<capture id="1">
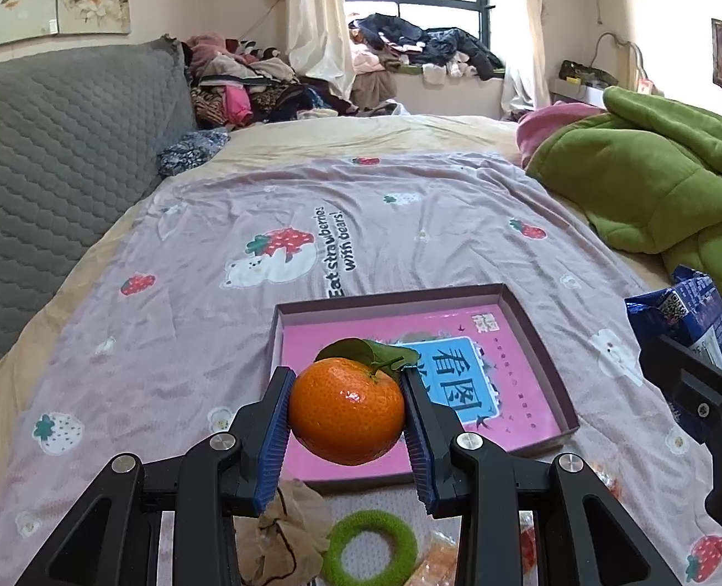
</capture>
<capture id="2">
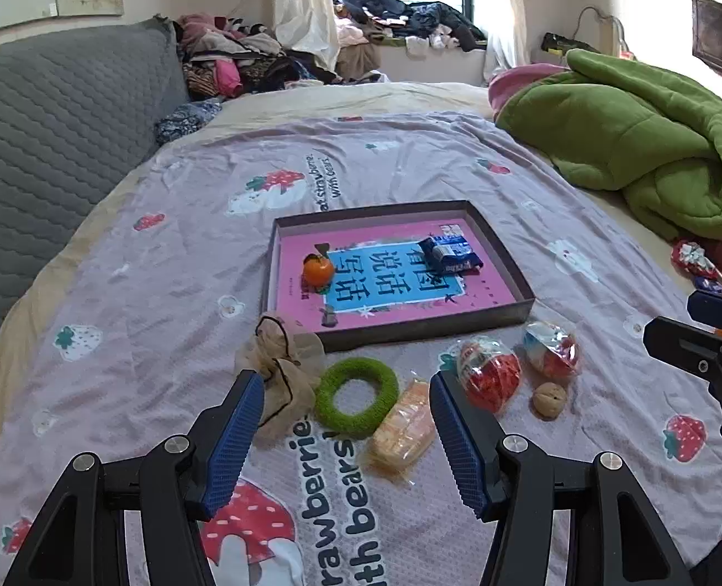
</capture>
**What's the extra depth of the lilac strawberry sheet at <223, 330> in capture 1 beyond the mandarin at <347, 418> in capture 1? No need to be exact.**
Approximately 321mm

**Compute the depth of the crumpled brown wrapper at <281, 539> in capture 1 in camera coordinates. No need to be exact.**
Approximately 196mm

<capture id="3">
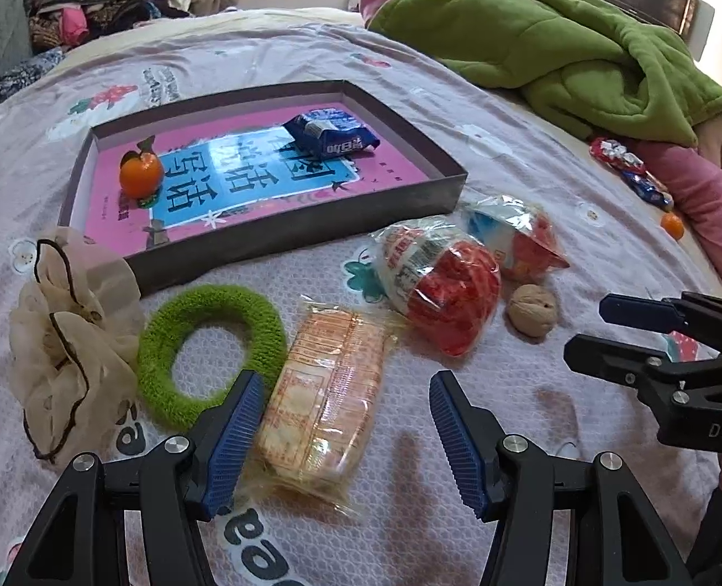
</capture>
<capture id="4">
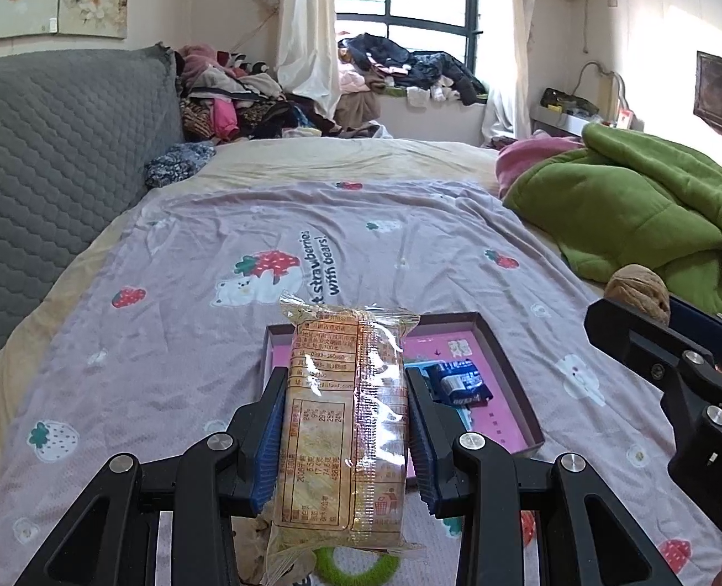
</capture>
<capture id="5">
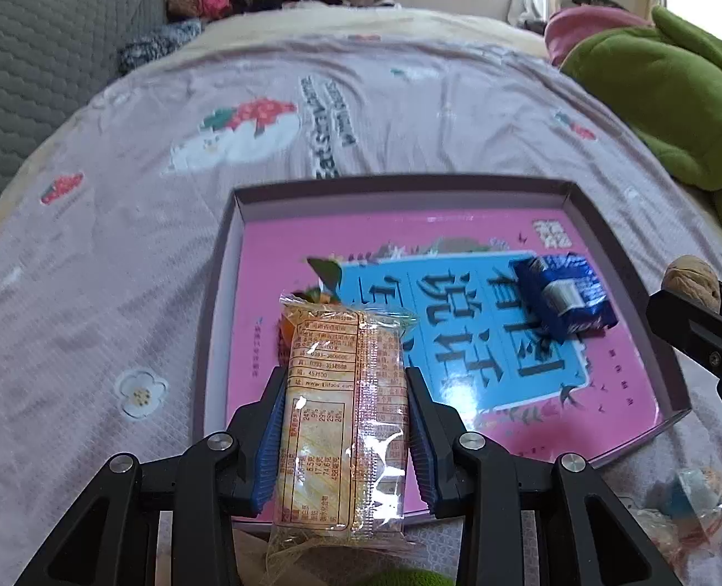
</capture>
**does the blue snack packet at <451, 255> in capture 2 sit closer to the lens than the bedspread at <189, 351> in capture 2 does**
No

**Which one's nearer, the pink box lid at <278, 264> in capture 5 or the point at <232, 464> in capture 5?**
The point at <232, 464> in capture 5

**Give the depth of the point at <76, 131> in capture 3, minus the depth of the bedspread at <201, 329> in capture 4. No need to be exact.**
-181mm

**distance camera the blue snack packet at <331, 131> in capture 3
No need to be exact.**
Approximately 263mm

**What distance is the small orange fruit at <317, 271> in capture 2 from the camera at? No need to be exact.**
Approximately 405mm

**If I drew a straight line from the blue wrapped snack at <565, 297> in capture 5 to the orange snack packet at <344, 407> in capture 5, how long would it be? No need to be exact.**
Approximately 164mm

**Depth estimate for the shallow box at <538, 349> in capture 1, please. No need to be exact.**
Approximately 349mm

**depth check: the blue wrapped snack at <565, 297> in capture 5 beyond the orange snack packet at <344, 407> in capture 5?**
Yes

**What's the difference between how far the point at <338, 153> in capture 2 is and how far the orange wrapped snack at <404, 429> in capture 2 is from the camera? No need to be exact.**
Approximately 463mm

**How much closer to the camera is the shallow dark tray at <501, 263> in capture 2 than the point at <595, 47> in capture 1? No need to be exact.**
1528mm

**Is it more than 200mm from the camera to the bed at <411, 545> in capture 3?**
No

